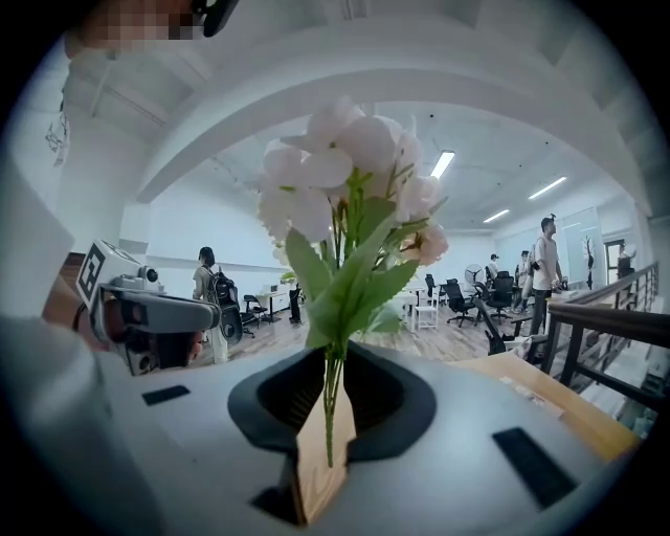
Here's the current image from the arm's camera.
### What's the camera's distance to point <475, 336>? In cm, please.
In this image, the depth of point <475, 336> is roughly 205.8 cm.

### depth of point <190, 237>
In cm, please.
Along the camera's viewing axis, point <190, 237> is 210.3 cm out.

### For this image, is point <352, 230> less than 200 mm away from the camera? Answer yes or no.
Yes.

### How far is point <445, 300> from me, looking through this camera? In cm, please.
Seen from the camera, point <445, 300> lies at a depth of 498.1 cm.

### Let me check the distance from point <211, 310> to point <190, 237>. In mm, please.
The direct distance between point <211, 310> and point <190, 237> works out to 3106 mm.

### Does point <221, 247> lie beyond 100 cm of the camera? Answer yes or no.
Yes.

